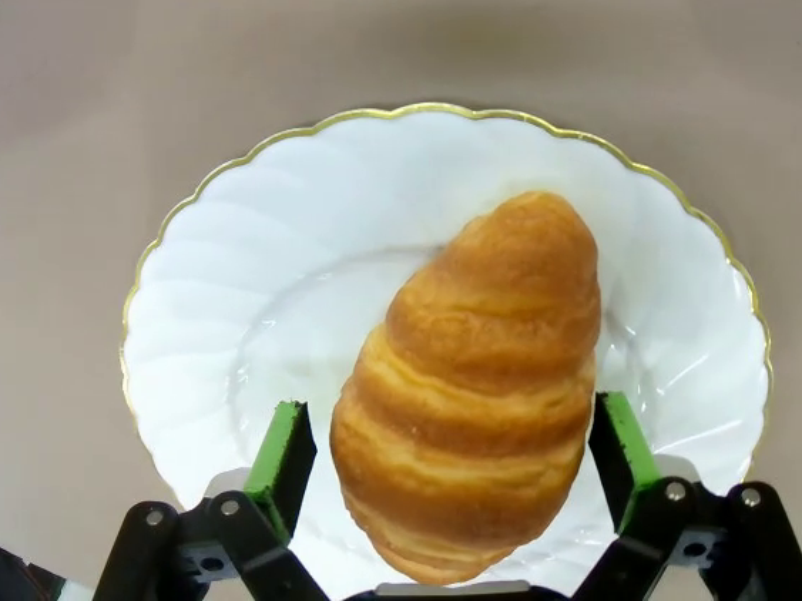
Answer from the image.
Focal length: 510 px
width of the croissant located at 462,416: 6 cm
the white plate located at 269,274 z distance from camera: 14 cm
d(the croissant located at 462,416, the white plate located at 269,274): 7 cm
